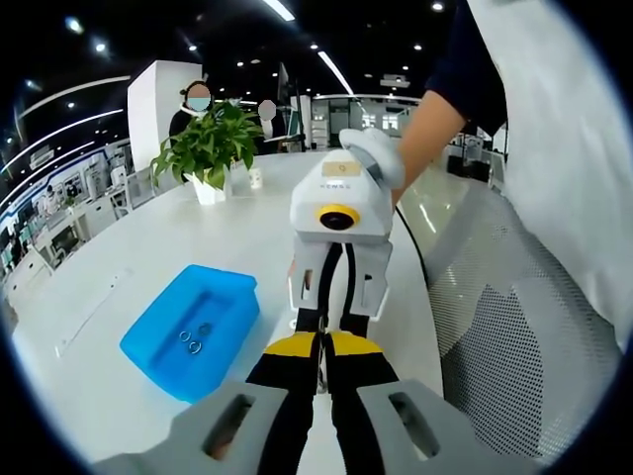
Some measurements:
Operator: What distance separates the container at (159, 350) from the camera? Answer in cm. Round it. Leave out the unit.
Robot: 18
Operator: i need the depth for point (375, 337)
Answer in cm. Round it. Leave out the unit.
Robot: 21
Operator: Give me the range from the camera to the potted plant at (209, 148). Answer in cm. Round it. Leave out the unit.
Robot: 46
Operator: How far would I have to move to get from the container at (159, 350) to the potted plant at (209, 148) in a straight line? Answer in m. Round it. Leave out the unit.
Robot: 0.48
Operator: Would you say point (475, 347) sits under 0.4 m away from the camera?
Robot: yes
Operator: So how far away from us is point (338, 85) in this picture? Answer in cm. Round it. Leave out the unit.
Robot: 460
